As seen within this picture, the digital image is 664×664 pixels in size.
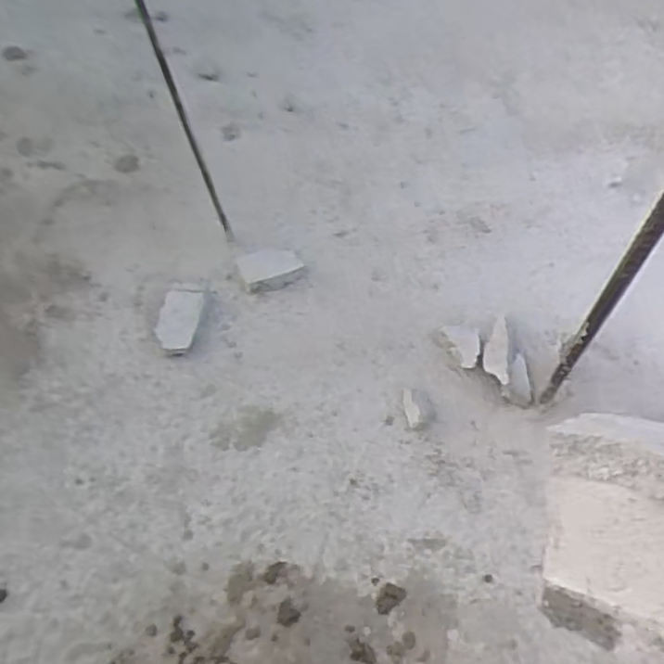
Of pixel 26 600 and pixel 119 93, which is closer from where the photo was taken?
pixel 26 600

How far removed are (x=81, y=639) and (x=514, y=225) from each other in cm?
80.4

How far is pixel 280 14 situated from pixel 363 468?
861 millimetres

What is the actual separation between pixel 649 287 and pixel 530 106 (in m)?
0.417

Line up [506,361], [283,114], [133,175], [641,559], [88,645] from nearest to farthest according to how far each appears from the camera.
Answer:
1. [641,559]
2. [88,645]
3. [506,361]
4. [133,175]
5. [283,114]

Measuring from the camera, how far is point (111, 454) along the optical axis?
81.5cm

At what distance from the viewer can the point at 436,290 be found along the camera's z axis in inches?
38.68

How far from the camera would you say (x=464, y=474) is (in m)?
0.839

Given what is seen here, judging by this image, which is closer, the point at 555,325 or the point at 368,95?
the point at 555,325

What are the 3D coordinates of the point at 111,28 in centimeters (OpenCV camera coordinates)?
(-38.7, -53.3, 121.1)

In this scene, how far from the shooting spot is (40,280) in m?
0.933

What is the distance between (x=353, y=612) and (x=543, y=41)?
1.107m

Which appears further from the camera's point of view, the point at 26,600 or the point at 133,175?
the point at 133,175

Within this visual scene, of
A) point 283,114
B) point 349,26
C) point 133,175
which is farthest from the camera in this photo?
point 349,26

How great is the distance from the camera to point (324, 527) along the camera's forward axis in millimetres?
789

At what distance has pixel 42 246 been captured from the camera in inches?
37.96

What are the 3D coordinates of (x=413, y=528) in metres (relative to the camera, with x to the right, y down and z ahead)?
(0.094, 0.227, 0.800)

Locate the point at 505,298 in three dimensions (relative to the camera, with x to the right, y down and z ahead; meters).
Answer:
(0.246, -0.048, 0.978)

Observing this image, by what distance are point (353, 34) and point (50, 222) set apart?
2.079ft

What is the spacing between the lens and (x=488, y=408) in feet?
2.905

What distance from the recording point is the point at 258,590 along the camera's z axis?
2.452 feet

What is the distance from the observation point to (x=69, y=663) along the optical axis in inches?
27.47

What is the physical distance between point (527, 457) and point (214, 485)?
383mm
